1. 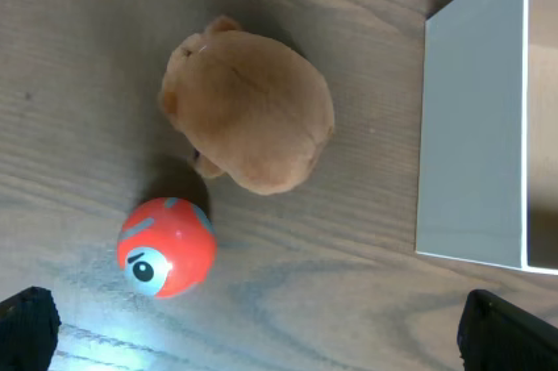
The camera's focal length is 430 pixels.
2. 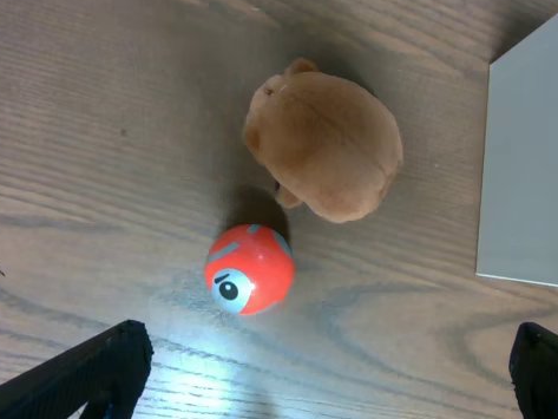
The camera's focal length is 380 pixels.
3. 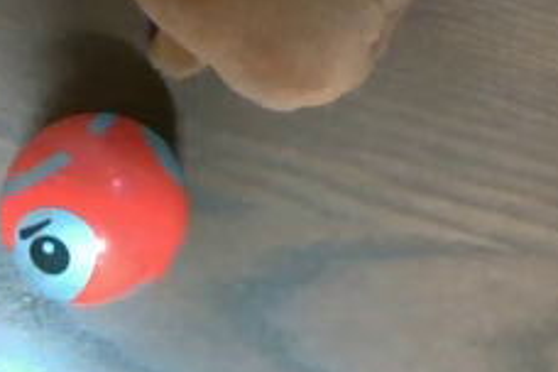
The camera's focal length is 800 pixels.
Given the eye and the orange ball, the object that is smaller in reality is the eye.
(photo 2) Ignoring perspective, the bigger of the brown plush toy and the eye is the brown plush toy.
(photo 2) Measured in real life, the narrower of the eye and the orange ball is the eye.
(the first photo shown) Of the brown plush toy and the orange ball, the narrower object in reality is the orange ball.
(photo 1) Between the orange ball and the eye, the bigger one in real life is the orange ball.
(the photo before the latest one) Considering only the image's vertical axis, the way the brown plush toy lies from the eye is up.
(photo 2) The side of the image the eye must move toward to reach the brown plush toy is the right.
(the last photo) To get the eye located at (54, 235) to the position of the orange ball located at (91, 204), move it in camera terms 0.010 meters right, 0.009 meters up and 0.000 meters forward.
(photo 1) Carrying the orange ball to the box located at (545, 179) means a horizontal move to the right in the frame.
